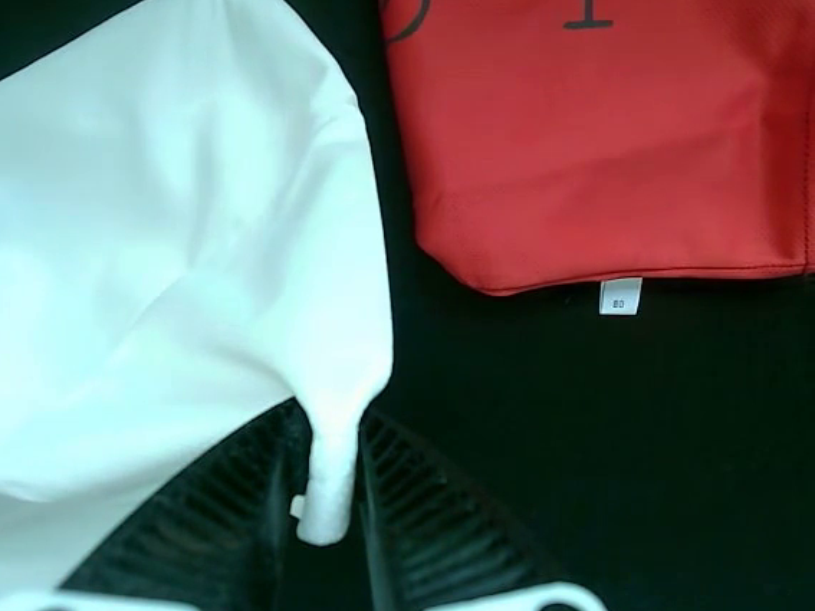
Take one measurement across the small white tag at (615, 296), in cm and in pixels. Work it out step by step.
Physical size: about 1.5 cm
Edges: (600, 296), (640, 296)
Size in pixels = 640 - 600 = 40 px
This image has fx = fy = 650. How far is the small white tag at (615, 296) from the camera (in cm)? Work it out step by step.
Distance from the camera = focal length * physical size / size in pixels = 650 * 1.5 / 40 = 24.4 cm
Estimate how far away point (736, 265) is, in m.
0.227
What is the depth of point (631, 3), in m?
0.212
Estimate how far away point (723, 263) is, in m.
0.226
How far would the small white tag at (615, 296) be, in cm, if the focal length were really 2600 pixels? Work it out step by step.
Distance from the camera = focal length * physical size / size in pixels = 2600 * 1.5 / 40 = 97.5 cm
